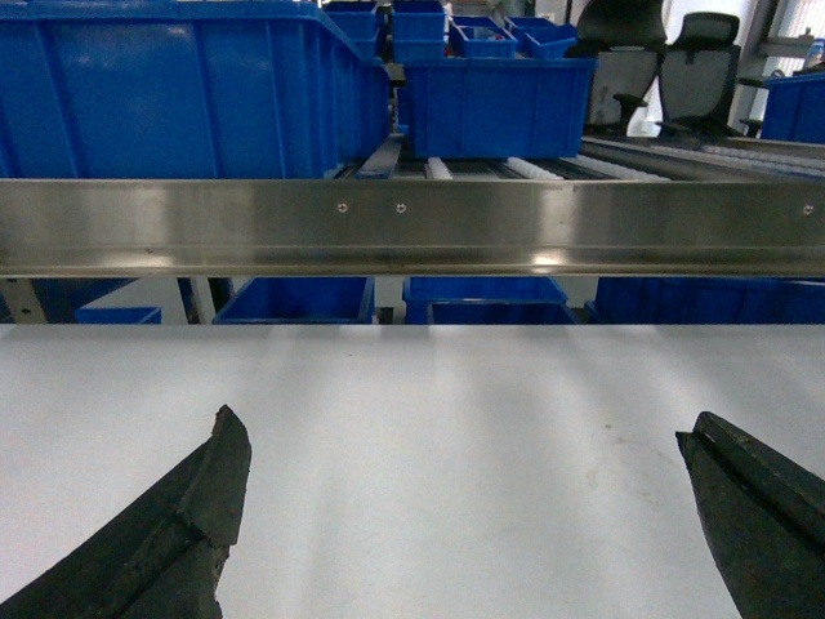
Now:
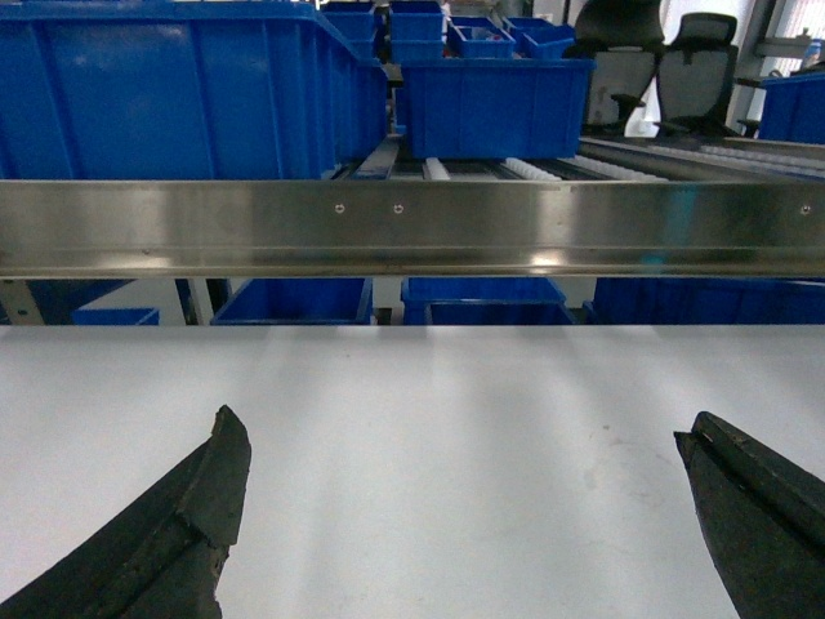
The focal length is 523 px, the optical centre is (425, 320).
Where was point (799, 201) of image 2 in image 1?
[802, 201]
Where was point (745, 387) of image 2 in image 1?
[747, 387]
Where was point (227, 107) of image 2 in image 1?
[230, 106]
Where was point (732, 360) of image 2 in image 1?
[734, 360]
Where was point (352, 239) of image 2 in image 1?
[354, 238]
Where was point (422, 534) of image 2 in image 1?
[424, 533]
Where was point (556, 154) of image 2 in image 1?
[558, 153]
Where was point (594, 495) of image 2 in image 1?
[596, 494]
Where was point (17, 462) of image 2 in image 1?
[21, 460]
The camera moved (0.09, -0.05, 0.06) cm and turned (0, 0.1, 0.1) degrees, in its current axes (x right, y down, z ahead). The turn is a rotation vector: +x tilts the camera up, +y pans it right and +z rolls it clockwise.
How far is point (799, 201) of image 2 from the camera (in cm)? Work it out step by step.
Match in image 1: (802, 201)
Lens distortion: small
Corrected for the turn = (802, 201) rotated by (0, -0.1, -0.1) degrees = (800, 200)
Parallax in x = 800 - 799 = 1 px, too small to triangulate
Estimated depth ≈ 52.8 cm
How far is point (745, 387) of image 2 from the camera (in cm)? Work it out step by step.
Match in image 1: (747, 387)
Lens distortion: small
Corrected for the turn = (747, 387) rotated by (0, -0.1, -0.1) degrees = (746, 386)
Parallax in x = 746 - 745 = 1 px, too small to triangulate
Estimated depth ≈ 53.1 cm
